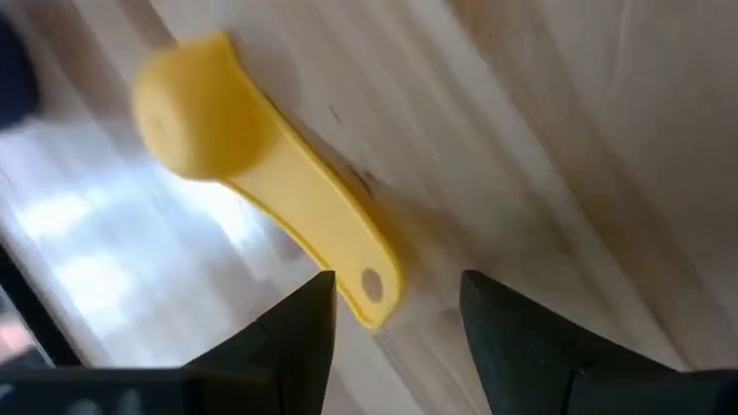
Please give the horizontal and the vertical move that line up the jaws with the yellow measuring cup at column 262, row 171. Say it as you would aloud.
Left: five centimetres, up: two centimetres
From the fingertips, how far forward (along the gripper axis) is the yellow measuring cup at column 262, row 171? Say it as you would aloud.
Five centimetres
